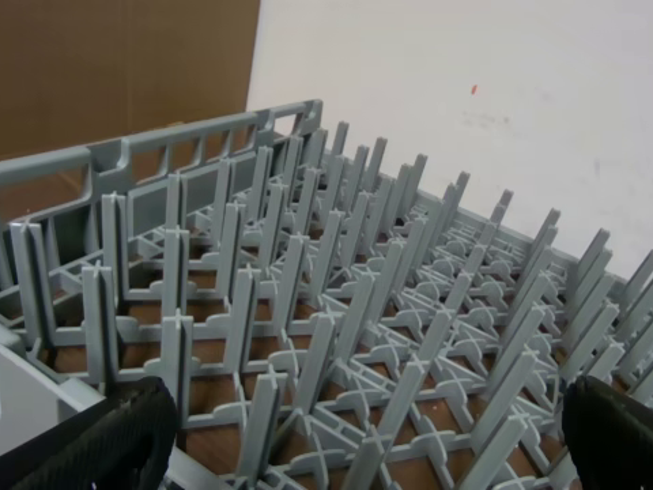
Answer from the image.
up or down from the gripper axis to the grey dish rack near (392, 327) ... down
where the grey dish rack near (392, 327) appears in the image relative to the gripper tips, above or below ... above
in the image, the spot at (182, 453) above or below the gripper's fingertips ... below
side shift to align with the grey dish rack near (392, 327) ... 2.4cm right
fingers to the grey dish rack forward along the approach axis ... 22.9cm
